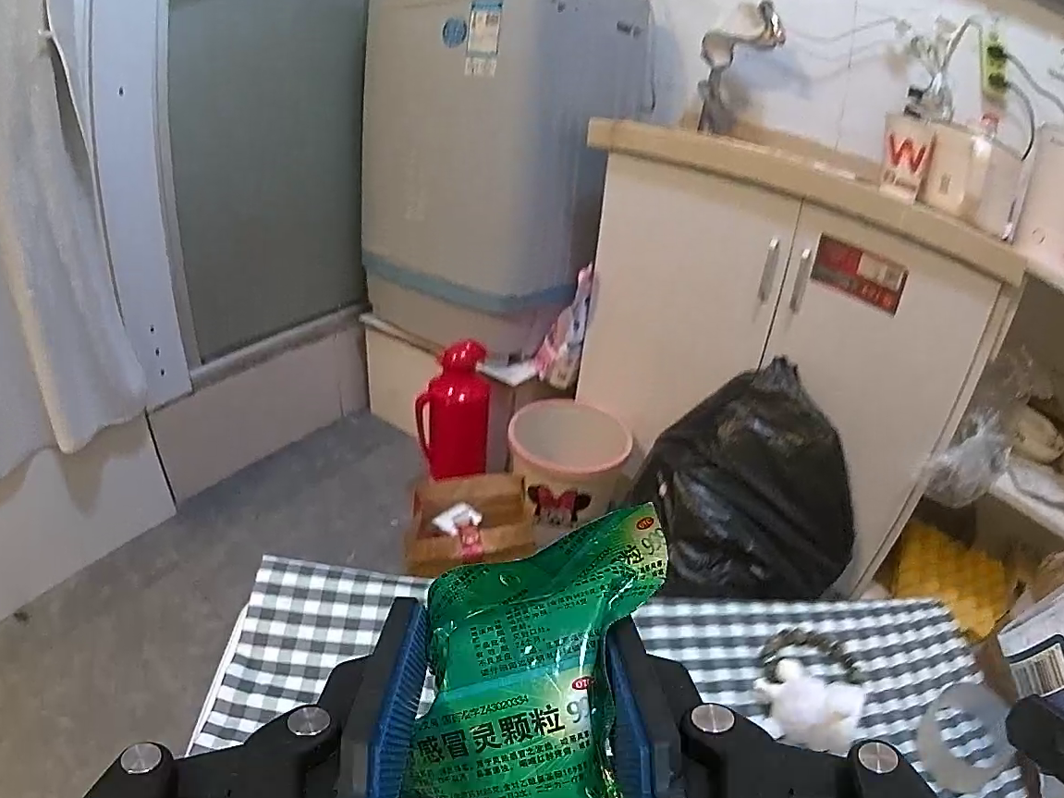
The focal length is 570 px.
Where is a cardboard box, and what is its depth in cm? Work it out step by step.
Position in the image: (499, 497)
Endpoints: (409, 530), (533, 519)
Size in pixels = sqrt((533 - 409)**2 + (530 - 519)**2) = 124 px
True size ~ 18.9 cm
Depth = focal length * true size / size in pixels = 570 * 18.9 / 124 = 86.9 cm
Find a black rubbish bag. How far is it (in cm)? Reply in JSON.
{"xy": [746, 484], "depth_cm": 84.3}
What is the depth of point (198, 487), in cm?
121.3
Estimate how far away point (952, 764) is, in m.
0.255
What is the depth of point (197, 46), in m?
0.732
